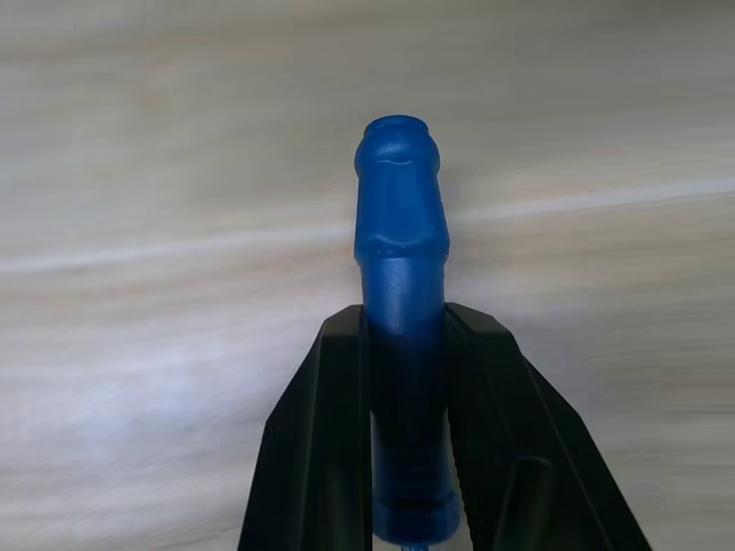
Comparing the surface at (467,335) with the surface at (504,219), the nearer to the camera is the surface at (467,335).
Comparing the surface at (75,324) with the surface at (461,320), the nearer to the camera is the surface at (461,320).
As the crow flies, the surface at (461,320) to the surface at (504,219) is 5.0 centimeters.
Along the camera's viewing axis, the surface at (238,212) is 12.8 centimeters out.
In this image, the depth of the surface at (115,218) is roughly 13.1 centimeters.
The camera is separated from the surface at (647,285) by 11.6 centimeters.
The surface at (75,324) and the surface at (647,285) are 15.5 centimeters apart.
